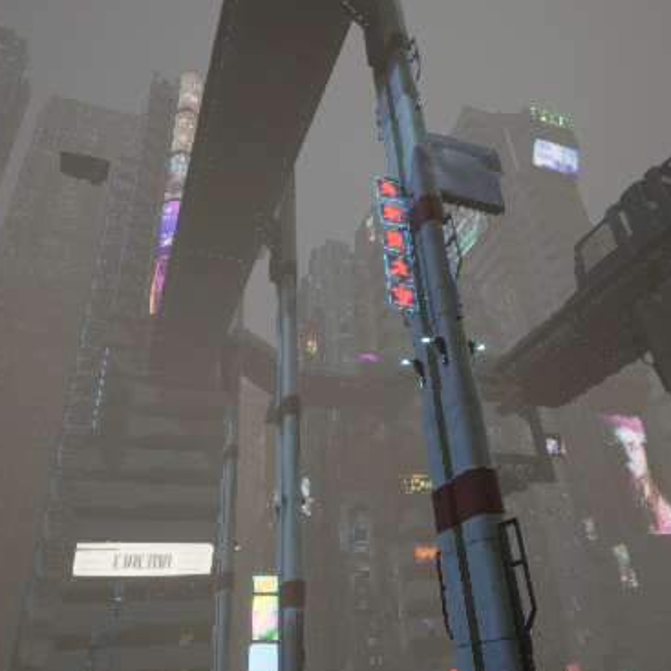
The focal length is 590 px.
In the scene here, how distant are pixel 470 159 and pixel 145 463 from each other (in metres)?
39.5

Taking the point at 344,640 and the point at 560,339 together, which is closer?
the point at 560,339

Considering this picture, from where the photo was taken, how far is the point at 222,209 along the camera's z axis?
37.2m

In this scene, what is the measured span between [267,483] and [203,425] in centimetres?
2500

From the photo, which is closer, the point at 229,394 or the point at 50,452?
the point at 229,394

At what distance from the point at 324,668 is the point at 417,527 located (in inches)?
579

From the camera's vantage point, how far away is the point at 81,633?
143 ft

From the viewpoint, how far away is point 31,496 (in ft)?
235

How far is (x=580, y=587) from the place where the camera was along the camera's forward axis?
60573 mm

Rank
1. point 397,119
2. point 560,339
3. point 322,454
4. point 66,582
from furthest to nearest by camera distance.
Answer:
1. point 322,454
2. point 66,582
3. point 560,339
4. point 397,119

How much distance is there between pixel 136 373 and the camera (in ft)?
179

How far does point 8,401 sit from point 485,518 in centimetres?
7697

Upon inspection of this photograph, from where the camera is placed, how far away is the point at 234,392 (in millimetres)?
47214

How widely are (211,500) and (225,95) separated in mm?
34266

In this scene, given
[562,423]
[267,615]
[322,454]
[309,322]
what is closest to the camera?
[267,615]

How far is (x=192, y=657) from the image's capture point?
45.1 m

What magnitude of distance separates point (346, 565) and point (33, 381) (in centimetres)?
5030

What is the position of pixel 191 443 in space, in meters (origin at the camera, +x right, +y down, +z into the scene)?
(-13.13, 9.83, 54.47)

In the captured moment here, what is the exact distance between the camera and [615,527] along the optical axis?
65.5m

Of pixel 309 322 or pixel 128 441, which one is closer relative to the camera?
pixel 128 441

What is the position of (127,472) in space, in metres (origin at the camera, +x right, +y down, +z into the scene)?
(-17.47, 11.51, 50.39)

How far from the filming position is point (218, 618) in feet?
130

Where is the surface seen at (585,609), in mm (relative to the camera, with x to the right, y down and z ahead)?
(25591, 27829, 59529)
